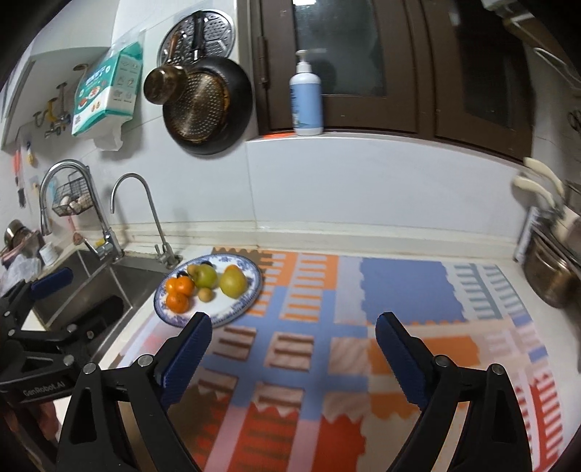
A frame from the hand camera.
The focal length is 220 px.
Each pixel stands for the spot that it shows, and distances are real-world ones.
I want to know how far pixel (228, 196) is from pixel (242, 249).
Straight line: 12.7 cm.
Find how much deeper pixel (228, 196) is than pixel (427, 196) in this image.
About 9.2 cm.
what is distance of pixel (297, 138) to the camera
39.7 cm from the camera.
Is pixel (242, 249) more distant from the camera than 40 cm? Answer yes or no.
Yes
